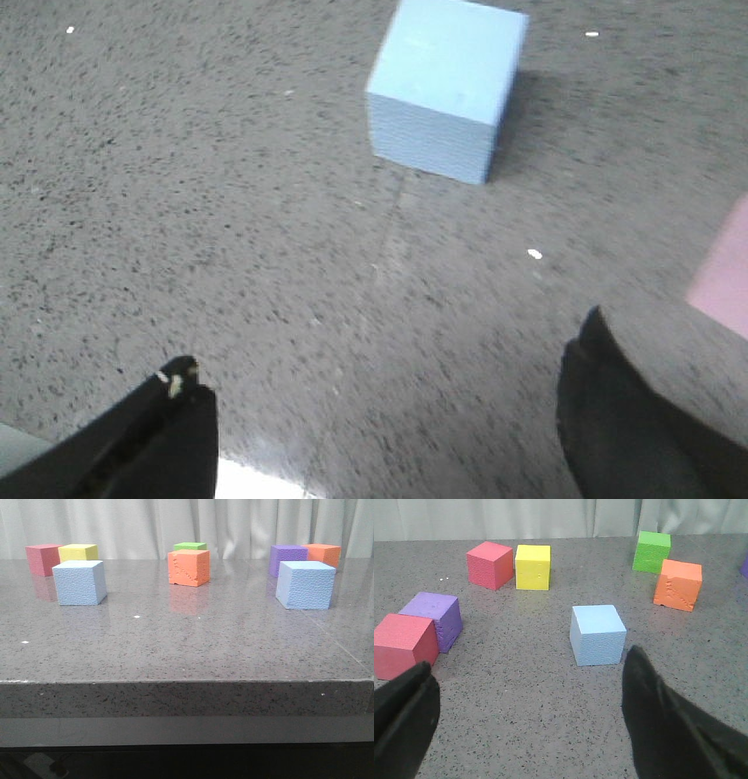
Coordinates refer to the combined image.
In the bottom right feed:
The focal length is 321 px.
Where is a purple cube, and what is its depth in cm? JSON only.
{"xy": [434, 617], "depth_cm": 42.0}
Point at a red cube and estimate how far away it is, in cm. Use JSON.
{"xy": [402, 644], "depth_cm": 37.6}
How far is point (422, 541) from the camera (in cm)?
75.4
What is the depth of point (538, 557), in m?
0.560
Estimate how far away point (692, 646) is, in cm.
47.5
